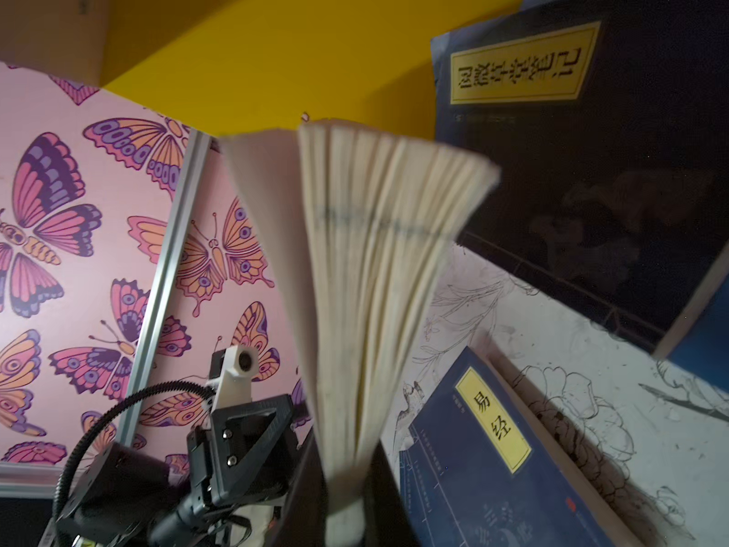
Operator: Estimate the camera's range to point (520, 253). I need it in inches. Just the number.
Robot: 6.9
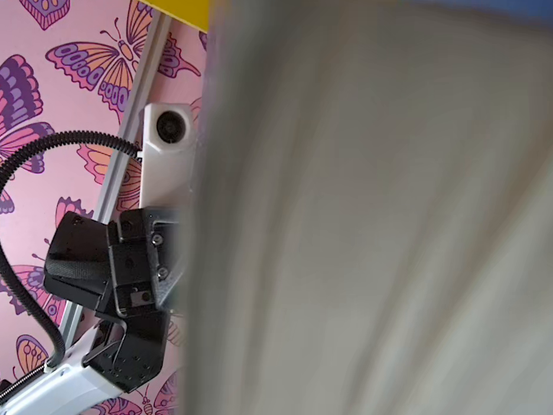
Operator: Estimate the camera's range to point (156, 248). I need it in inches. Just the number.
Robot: 10.4
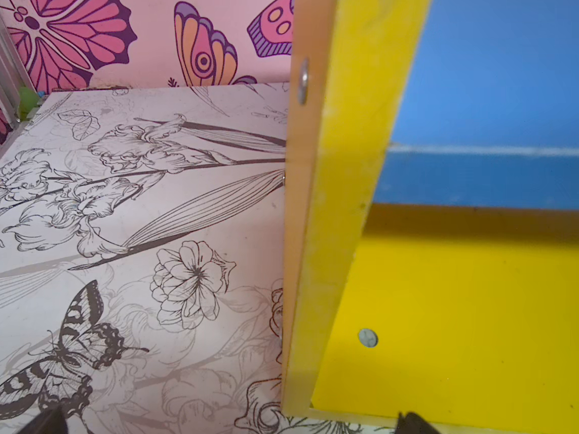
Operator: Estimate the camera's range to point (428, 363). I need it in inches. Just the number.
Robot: 7.0
